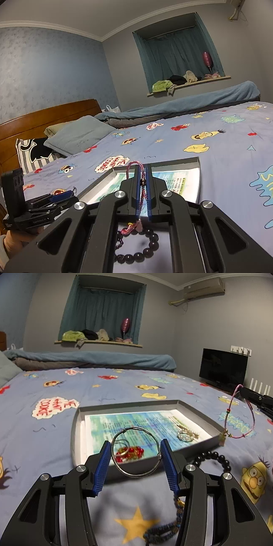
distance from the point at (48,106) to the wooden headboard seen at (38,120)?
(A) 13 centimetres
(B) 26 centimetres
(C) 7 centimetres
(B)
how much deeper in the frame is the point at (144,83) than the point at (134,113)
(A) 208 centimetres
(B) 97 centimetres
(B)
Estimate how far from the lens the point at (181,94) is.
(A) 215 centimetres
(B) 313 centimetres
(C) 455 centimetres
(A)
